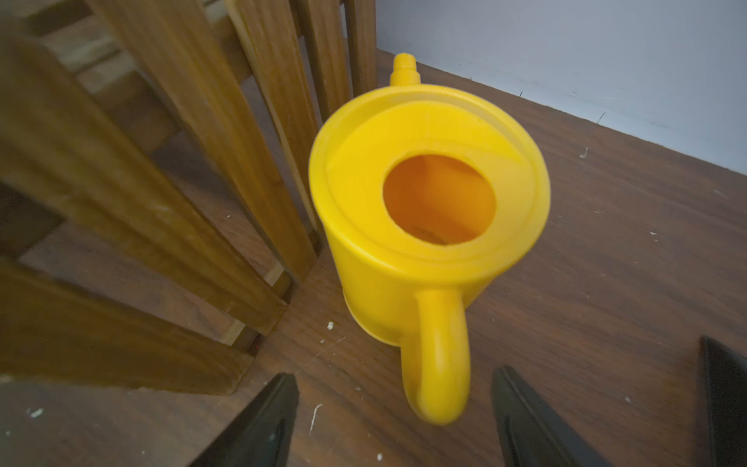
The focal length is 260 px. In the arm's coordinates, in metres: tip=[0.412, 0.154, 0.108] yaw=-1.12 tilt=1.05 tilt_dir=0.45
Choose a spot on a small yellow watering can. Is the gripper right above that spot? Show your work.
Small yellow watering can: pixel (426, 253)
Spot straight below the gripper: (389, 401)
Error right in the image ≈ 0.014 m
Error up in the image ≈ 0.033 m
Image right, in the arm's axes = (cos(yaw), sin(yaw)) = (cos(-1.12), sin(-1.12)) = (0.436, -0.900)
Image up, in the arm's axes = (-sin(yaw), cos(yaw)) = (0.900, 0.436)
Move = error right × image right + error up × image up = 0.014 × (0.436, -0.900) + 0.033 × (0.900, 0.436) = (0.036, 0.002) m
New position = tip + move = (0.412, 0.154) + (0.036, 0.002) = (0.448, 0.156) m
Distance to move = √(0.036² + 0.002²) = 0.036 m
Lined up (within 0.02 m)? 0.036 ≥ 0.02, so no
